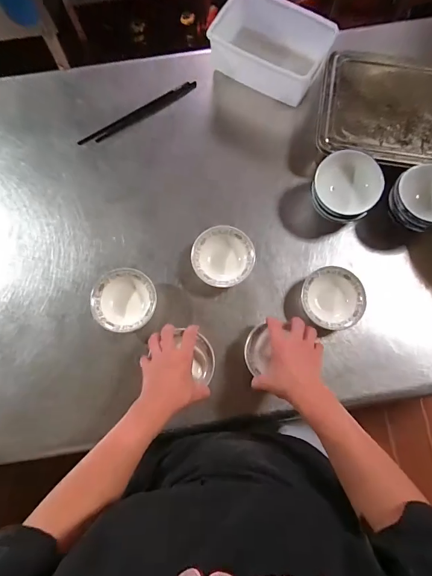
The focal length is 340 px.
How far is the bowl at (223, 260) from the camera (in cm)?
62.4
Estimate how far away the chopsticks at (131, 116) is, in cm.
71.0
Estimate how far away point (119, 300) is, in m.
0.586
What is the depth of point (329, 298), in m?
0.584
